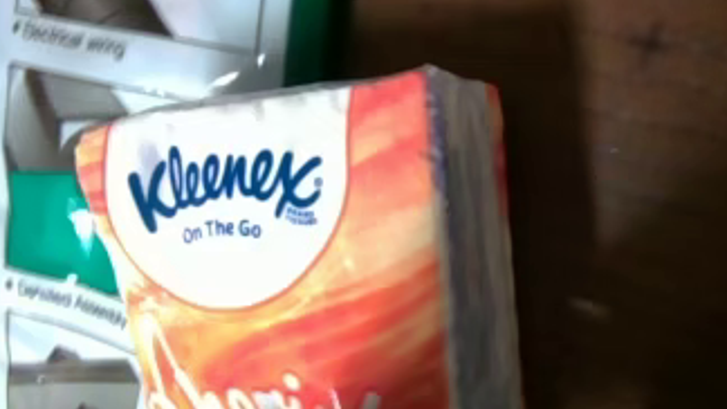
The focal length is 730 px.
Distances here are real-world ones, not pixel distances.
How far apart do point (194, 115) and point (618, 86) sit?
0.174 feet

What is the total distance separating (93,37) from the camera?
0.130 meters

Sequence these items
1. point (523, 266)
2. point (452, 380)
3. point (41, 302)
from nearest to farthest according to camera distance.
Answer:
point (452, 380) < point (523, 266) < point (41, 302)

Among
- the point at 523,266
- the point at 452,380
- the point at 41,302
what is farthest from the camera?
the point at 41,302

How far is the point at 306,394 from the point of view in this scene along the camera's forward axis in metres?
0.086

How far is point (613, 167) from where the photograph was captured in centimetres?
9.4

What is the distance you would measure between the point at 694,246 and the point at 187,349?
0.214 feet

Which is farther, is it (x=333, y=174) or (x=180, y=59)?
(x=180, y=59)

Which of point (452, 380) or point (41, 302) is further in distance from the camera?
point (41, 302)

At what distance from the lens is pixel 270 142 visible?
0.277ft

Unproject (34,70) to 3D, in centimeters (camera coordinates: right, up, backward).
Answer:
(-5.8, 2.3, -13.8)

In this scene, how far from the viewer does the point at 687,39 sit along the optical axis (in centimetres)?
8.7

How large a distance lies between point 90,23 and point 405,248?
79mm

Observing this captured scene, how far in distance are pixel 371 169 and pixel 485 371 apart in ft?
0.095

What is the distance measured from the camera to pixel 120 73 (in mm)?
127

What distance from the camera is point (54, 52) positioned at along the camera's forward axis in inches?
5.31

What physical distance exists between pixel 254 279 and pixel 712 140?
58mm

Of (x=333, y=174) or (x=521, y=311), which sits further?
(x=521, y=311)

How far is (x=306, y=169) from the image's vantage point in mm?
83

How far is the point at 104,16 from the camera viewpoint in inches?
5.04

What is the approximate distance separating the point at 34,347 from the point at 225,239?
79mm

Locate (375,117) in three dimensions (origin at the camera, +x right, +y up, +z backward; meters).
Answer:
(0.002, 0.009, -0.079)

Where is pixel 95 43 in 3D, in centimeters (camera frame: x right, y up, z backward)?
(-4.4, 2.7, -12.9)
